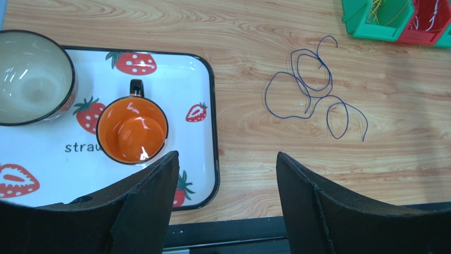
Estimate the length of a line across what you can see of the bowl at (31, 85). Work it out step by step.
Actual size ≈ 11.9 cm
Edges: (37, 33), (37, 120)
Size in pixels = 120 − 33 = 87 px
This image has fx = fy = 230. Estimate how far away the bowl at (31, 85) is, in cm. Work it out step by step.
Depth = focal length × actual size / size in pixels = 230 × 11.9 / 87 = 31.5 cm
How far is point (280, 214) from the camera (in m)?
0.41
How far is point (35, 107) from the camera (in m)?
0.33
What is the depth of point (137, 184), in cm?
8.9
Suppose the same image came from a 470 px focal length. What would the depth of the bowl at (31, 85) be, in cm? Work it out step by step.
Depth = focal length × actual size / size in pixels = 470 × 11.9 / 87 = 64.3 cm
